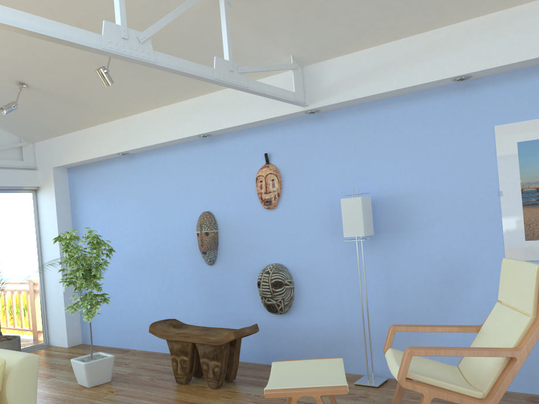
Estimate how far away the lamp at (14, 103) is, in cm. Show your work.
Edges: (24, 83), (3, 114)
True size: about 36.8 cm
Apparent size = sqrt((24 - 3)^2 + (114 - 83)^2) = 37 px
Focal length: about 520 px
Distance = focal length * true size / apparent size = 520 * 36.8 / 37 = 517.2 cm
